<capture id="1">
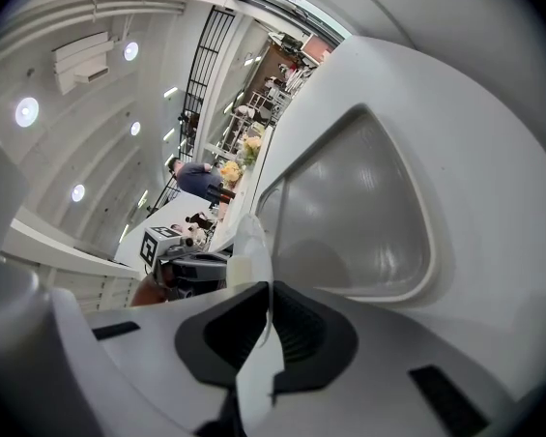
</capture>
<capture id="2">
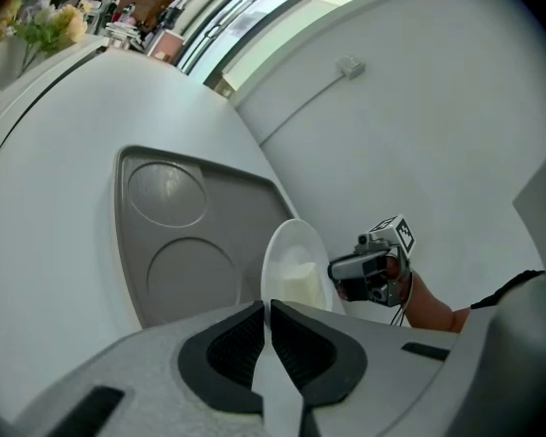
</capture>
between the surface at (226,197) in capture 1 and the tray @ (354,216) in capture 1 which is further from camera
the surface at (226,197) in capture 1

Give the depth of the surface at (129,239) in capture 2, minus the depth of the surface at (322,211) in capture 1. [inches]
-3.6 inches

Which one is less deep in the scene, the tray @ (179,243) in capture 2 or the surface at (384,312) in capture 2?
the tray @ (179,243) in capture 2

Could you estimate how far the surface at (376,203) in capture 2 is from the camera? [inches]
18.4 inches

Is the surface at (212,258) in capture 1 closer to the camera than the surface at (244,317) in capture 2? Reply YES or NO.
NO

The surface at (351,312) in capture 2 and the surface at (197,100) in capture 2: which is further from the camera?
the surface at (351,312) in capture 2

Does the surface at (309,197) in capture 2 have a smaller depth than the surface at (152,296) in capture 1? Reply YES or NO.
NO

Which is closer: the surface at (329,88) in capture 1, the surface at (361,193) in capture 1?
the surface at (361,193) in capture 1

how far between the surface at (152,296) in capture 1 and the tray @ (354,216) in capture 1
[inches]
14.3 inches

